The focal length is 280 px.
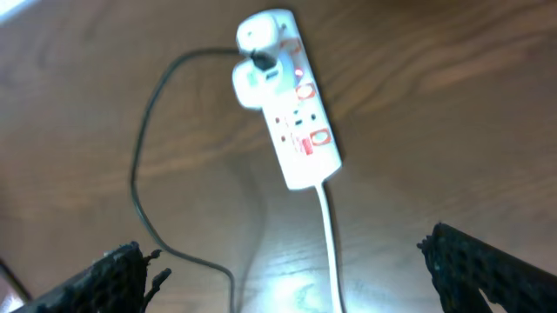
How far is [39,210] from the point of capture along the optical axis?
0.467m

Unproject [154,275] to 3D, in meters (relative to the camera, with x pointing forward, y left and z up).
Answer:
(0.405, 0.175, -0.173)

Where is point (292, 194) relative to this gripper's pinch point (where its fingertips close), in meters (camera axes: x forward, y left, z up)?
(0.252, -0.021, -0.013)

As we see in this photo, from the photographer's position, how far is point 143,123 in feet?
1.333

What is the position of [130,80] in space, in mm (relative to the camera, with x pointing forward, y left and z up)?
(412, 213, 110)

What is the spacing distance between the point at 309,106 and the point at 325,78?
1.85 inches

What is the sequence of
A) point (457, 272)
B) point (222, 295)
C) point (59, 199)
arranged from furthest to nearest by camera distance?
point (59, 199)
point (222, 295)
point (457, 272)

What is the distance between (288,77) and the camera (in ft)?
0.950

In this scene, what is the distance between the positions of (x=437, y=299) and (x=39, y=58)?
66.7 centimetres

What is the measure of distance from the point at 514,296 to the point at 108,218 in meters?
0.482

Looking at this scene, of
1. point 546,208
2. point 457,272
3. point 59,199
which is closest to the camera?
point 457,272

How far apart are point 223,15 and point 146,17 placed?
12.2 centimetres

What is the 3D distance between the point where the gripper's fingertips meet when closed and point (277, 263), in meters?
0.278

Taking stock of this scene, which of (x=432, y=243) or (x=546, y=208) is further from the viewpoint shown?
(x=546, y=208)

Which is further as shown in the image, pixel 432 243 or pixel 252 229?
pixel 252 229

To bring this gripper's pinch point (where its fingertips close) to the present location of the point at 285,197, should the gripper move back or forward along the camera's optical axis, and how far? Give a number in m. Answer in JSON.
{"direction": "forward", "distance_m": 0.255}

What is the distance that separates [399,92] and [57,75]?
1.687ft

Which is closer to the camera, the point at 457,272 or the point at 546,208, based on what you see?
the point at 457,272

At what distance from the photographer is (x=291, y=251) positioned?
34.9 centimetres

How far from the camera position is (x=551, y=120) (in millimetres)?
277

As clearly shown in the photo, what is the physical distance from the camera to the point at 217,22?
1.222 feet

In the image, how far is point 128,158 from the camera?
41.5 centimetres

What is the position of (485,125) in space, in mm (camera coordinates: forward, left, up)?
(292, -218, 31)

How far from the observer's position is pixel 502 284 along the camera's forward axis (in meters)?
0.064

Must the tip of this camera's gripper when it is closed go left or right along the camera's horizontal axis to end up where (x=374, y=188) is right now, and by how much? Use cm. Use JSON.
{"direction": "right", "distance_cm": 11.3}

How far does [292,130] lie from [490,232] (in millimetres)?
232

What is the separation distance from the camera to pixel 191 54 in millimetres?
383
